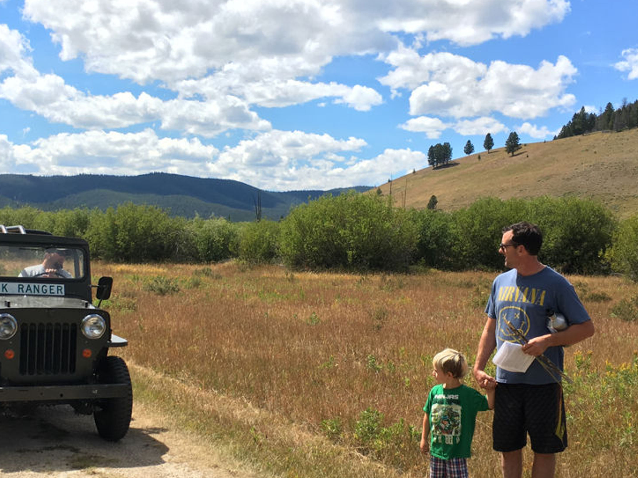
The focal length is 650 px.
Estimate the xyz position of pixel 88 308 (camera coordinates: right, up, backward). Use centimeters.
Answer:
(-258, -77, -702)

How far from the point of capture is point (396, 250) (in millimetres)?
52180

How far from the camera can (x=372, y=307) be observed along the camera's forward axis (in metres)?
20.3

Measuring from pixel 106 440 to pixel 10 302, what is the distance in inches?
76.4

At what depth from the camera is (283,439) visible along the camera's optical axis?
7104mm

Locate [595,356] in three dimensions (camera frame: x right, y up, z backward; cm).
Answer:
(497, -217, -1254)

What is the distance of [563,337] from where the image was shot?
16.0 feet

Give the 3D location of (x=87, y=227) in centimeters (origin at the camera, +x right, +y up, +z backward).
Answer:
(-2506, 124, -6877)

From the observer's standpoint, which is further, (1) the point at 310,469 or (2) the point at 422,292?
(2) the point at 422,292

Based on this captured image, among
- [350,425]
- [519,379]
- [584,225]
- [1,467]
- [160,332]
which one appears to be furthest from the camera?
[584,225]

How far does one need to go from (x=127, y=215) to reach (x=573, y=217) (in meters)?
39.1

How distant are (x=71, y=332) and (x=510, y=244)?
4.58 metres

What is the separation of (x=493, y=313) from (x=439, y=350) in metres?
8.21

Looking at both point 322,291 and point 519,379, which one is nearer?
point 519,379

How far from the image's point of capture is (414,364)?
11.3m

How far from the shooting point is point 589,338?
1466cm

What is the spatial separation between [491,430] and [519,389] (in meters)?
2.14

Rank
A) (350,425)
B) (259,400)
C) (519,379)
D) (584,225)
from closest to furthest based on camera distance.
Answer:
(519,379) < (350,425) < (259,400) < (584,225)

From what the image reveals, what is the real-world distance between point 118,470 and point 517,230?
4220 mm

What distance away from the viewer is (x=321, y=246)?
51755 millimetres

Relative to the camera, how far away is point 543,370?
4978 mm

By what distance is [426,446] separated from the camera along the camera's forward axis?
18.4 feet

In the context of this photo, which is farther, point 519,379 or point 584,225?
point 584,225
